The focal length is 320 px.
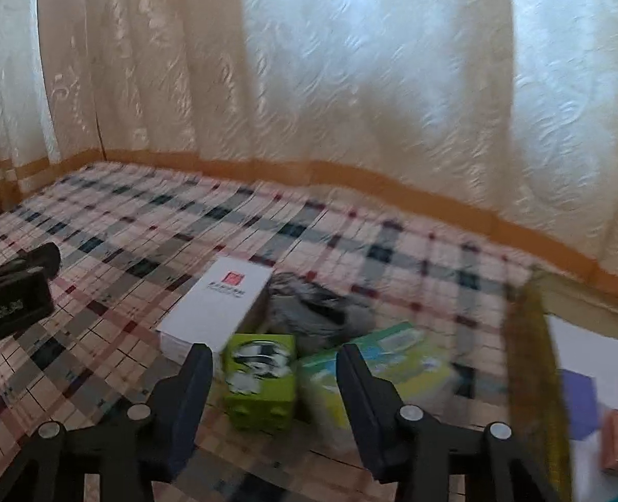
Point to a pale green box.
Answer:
[377,368]

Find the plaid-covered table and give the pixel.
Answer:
(146,244)

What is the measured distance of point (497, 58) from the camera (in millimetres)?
198

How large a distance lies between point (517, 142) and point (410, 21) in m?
0.150

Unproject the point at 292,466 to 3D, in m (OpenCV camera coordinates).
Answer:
(-0.005, 0.100, 0.123)

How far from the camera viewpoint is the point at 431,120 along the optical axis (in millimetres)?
268

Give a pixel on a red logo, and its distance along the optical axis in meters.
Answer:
(232,279), 0.192 meters

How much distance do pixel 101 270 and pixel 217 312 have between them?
14.0 centimetres

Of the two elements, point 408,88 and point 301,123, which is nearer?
point 408,88

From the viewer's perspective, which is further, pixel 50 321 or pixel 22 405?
pixel 50 321

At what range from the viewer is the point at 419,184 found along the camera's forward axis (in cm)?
31.1

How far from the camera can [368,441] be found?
0.222ft

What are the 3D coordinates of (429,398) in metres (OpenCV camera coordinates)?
(0.060, 0.069, 0.133)

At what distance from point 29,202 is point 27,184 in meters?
0.253

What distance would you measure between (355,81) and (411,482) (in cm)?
33.9

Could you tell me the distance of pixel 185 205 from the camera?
328mm

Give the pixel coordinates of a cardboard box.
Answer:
(535, 378)

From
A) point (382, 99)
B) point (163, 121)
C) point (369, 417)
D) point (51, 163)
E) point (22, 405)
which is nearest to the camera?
point (369, 417)

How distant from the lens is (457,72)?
0.225 m

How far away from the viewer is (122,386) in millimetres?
145

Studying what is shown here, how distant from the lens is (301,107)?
31.6 cm
